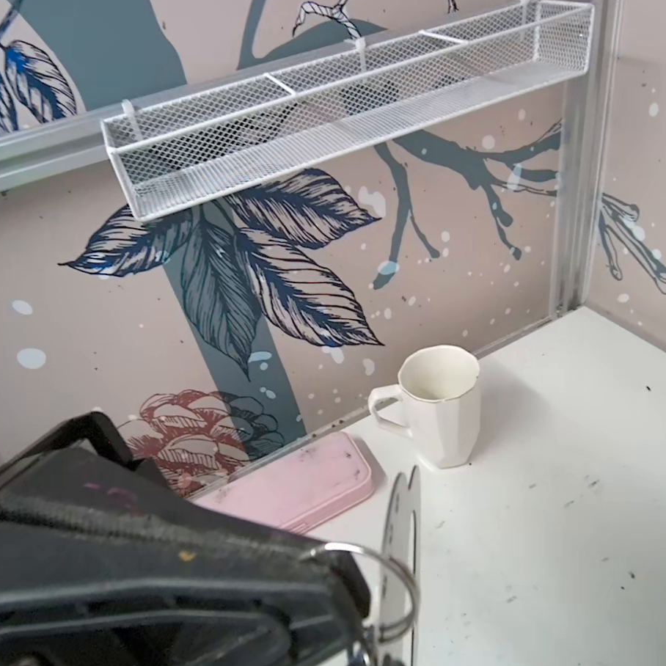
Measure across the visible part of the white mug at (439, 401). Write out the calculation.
True size ≈ 10.7 cm
Edge pixels: (401, 368), (478, 436)
Apparent size = √((478 - 401)² + (436 - 368)²) = 103 px
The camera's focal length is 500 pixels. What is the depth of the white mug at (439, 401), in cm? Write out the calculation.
Depth = focal length × true size / apparent size = 500 × 10.7 / 103 = 51.9 cm
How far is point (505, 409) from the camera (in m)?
0.613
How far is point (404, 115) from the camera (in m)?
0.467
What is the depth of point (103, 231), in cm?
47.2
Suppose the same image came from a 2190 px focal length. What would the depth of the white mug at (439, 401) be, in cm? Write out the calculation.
Depth = focal length × true size / apparent size = 2190 × 10.7 / 103 = 227.5 cm
